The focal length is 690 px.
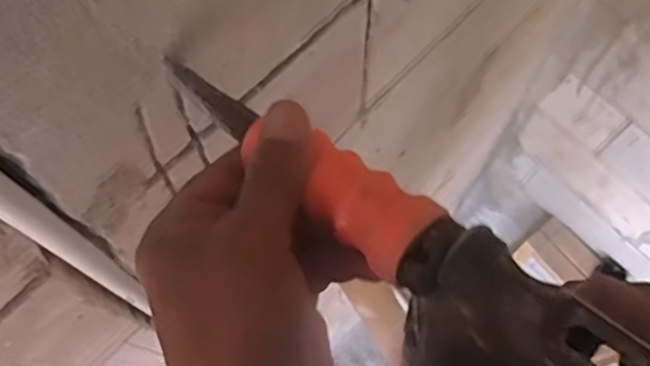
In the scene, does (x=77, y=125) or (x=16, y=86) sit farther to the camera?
(x=77, y=125)

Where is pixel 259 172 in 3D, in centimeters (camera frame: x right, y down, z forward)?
(-2.4, -0.4, 25.4)

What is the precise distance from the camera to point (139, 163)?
0.381 meters

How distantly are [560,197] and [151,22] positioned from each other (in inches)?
60.04

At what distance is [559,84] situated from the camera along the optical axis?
4.446 feet

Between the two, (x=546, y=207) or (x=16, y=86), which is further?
(x=546, y=207)

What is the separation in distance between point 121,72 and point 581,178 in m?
1.375

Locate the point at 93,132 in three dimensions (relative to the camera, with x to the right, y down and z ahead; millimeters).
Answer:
(-110, -24, 327)

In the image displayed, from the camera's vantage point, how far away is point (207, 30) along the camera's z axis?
1.119 feet

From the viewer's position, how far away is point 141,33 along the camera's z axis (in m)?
0.301

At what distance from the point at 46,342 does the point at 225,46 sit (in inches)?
9.34

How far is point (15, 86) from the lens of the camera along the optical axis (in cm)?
26.6

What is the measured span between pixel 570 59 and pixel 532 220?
676mm

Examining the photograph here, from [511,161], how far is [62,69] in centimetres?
158.2

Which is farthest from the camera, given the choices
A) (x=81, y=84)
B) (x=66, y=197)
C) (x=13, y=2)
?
(x=66, y=197)

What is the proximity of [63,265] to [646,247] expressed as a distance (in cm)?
141.0

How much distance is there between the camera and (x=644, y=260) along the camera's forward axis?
5.224ft

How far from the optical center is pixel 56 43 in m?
0.267

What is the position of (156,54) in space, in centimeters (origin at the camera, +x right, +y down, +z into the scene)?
(-7.8, -6.0, 32.0)

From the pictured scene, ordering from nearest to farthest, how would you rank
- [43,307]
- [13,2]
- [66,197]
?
[13,2]
[66,197]
[43,307]

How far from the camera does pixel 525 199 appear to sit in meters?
1.852

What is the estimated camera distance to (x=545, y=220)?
1.849 metres

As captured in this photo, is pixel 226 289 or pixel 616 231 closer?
pixel 226 289
